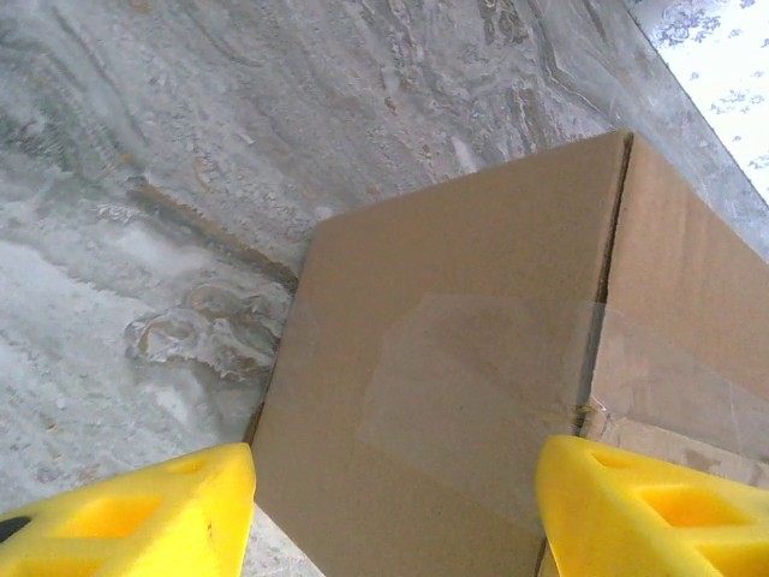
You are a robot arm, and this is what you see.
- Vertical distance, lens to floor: 0.222 m
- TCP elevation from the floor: 0.144 m
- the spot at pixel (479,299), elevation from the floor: 0.131 m
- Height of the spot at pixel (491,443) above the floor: 0.144 m
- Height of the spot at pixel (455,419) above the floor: 0.131 m
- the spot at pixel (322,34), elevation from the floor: 0.000 m
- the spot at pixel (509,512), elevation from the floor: 0.153 m
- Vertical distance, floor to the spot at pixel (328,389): 0.063 m
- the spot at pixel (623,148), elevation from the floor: 0.165 m
